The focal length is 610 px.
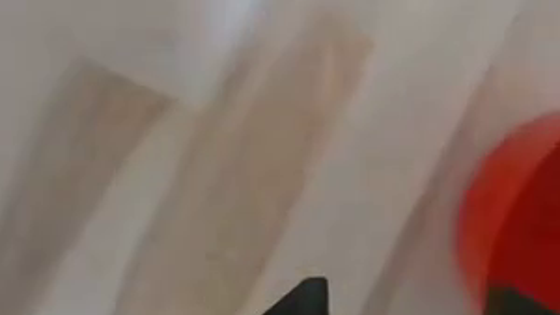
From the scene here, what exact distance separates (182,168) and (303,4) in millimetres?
68

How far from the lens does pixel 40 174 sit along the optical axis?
20.1 cm

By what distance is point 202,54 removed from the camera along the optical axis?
20.3 cm

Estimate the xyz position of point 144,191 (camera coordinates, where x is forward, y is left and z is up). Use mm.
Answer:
(209, 44, -12)

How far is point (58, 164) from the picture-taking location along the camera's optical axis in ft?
0.662

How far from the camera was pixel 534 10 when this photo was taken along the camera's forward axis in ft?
0.728

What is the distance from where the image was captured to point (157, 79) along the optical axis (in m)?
0.202

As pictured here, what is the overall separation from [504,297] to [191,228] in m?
0.140

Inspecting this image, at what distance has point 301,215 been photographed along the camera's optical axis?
223 millimetres

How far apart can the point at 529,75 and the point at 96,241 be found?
17.0cm

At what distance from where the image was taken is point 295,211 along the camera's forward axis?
22.2cm

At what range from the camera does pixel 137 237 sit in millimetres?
212

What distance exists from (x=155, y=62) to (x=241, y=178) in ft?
0.156

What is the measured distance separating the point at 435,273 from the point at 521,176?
6.6 centimetres

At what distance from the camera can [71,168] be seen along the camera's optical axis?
0.203m

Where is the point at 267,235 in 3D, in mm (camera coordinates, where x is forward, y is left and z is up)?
(222, 4, -29)

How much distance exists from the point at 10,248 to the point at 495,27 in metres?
0.185

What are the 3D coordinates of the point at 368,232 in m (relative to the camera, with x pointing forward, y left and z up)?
(0.231, -0.035, -0.029)
